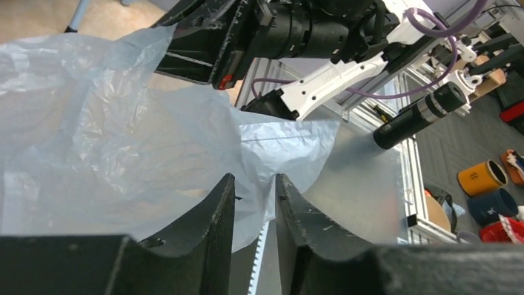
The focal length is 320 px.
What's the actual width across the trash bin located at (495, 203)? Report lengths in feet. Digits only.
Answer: 0.7
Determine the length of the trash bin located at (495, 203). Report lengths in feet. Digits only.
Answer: 1.2
